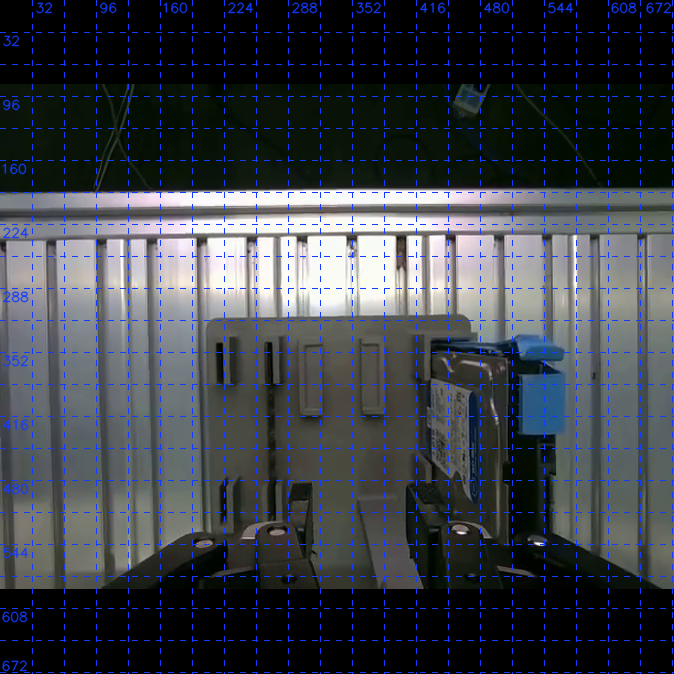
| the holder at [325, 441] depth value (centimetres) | 32.8 |
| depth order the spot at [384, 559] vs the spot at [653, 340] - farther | spot at [653, 340] |
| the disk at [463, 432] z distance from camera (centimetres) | 23.3 |
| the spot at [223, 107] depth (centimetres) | 116.0 |
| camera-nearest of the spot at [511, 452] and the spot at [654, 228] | spot at [511, 452] |
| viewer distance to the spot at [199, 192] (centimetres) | 33.2 |
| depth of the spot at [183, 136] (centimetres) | 116.1 |
